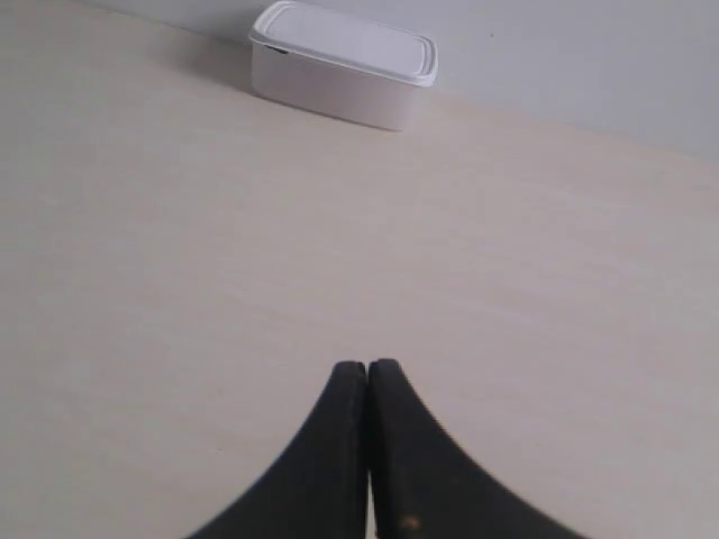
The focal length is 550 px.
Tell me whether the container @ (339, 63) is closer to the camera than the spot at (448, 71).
yes
